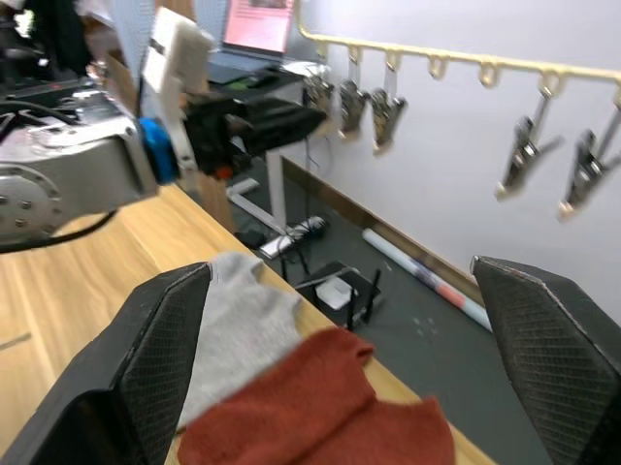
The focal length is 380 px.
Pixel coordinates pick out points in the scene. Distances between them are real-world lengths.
[INFO] the spot at column 77, row 160–the spot at column 174, row 67 distance: 8.1 centimetres
[INFO] the spot at column 111, row 330 camera depth: 6.9 centimetres
[INFO] less depth (the spot at column 196, row 333 vs the spot at column 77, row 160): The spot at column 196, row 333
[INFO] the spot at column 572, row 447 depth from viewpoint: 6.7 centimetres
[INFO] Euclidean the spot at column 471, row 306–the spot at column 196, row 333: 118.6 centimetres
[INFO] estimated depth of the spot at column 471, row 306: 114.2 centimetres
